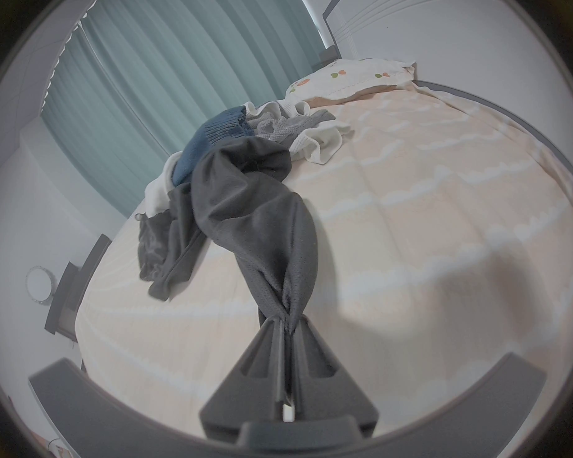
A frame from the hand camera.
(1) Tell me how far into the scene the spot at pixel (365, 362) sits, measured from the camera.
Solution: 6.9 cm.
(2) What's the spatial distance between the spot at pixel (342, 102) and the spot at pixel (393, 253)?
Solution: 45.9 cm.
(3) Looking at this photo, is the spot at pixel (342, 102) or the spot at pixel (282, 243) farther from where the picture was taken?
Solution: The spot at pixel (342, 102).
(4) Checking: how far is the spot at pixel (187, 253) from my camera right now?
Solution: 18.8 cm.
